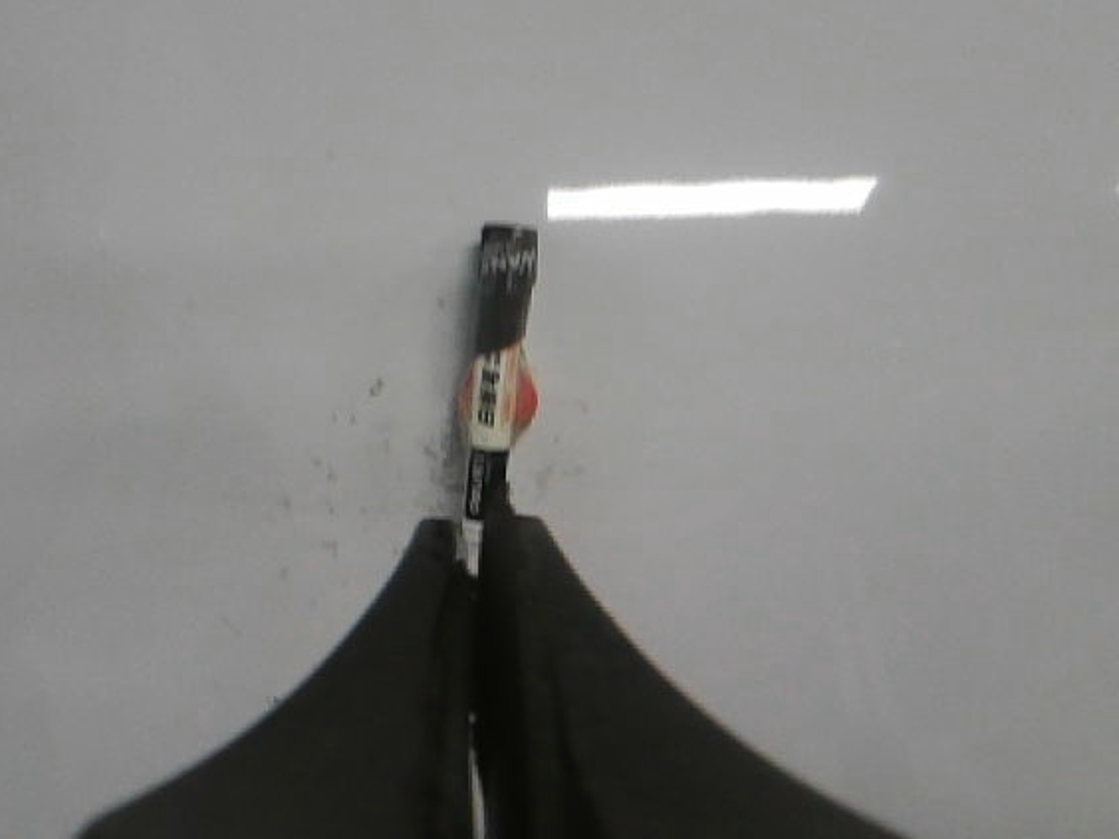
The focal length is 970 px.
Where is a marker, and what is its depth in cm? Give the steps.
Pixel: (498, 391)
Edges: (459, 399), (536, 399)
Span in the image = 536 - 459 = 77 px
Actual span ≈ 2.8 cm
Depth = focal length × actual span / span in the image = 970 × 2.8 / 77 = 35.3 cm
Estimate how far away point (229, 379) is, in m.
0.369
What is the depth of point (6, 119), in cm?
36.1
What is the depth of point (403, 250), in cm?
36.2
